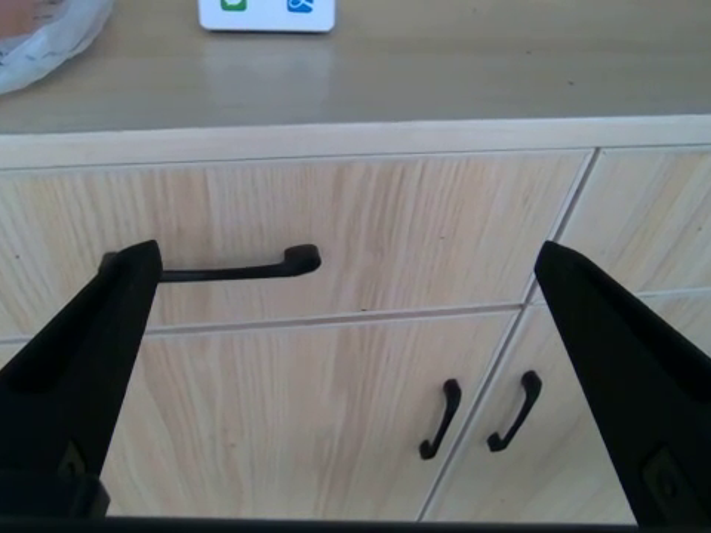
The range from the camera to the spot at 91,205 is 22.7 centimeters.
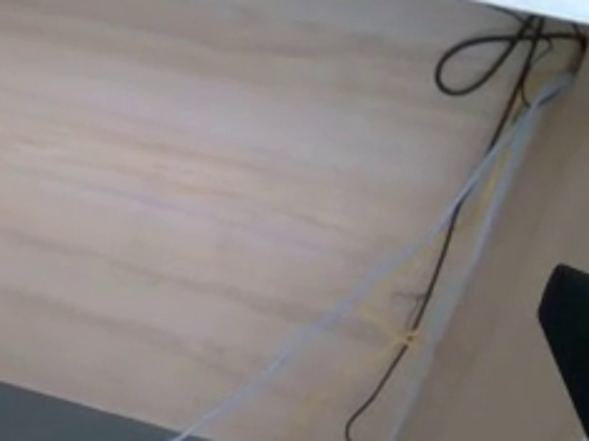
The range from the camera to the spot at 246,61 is 88.8 centimeters.
